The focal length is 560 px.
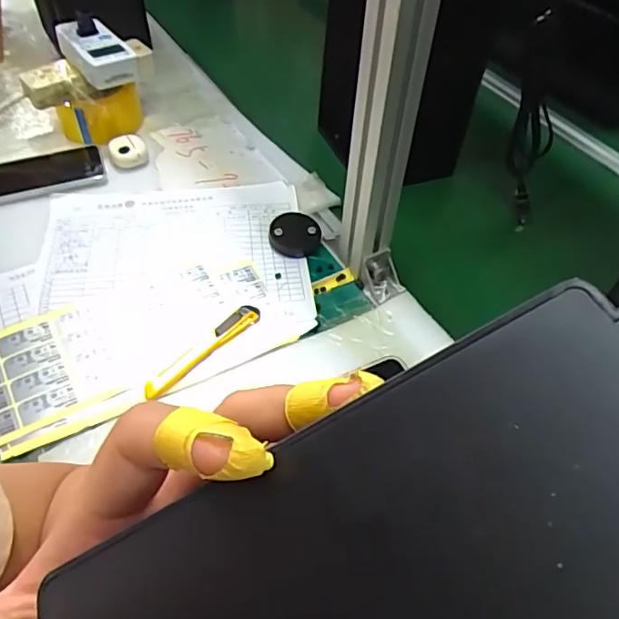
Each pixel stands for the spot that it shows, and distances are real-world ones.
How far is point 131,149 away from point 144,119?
0.377ft

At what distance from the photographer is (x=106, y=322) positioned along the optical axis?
22.33 inches

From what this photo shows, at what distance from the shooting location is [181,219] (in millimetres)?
676

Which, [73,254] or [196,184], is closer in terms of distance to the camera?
[73,254]

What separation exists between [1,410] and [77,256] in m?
0.19

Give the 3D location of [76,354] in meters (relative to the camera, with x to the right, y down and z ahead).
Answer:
(-0.227, 0.044, 0.544)

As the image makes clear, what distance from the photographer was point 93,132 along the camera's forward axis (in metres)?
0.76

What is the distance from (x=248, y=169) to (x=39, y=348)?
0.34 m

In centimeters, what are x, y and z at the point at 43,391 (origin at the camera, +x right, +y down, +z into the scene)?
(-24.6, 7.6, 51.6)

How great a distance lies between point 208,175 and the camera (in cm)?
72.7

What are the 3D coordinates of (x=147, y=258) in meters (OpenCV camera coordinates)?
(-0.184, -0.058, 0.633)

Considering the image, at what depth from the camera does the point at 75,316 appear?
0.57m

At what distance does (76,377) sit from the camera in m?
0.53

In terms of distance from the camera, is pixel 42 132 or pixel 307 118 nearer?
pixel 42 132

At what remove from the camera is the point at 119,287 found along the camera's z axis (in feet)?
1.97

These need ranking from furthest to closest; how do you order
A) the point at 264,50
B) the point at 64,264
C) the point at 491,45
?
the point at 264,50, the point at 491,45, the point at 64,264

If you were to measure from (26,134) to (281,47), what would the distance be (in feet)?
2.61

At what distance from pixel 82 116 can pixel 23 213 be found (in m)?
0.16

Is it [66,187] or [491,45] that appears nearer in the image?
[66,187]

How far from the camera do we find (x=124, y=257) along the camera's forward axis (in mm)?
632

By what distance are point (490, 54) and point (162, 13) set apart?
0.83 metres

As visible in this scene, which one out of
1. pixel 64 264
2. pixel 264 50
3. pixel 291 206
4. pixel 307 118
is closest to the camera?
pixel 64 264

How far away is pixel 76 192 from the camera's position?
27.06 inches
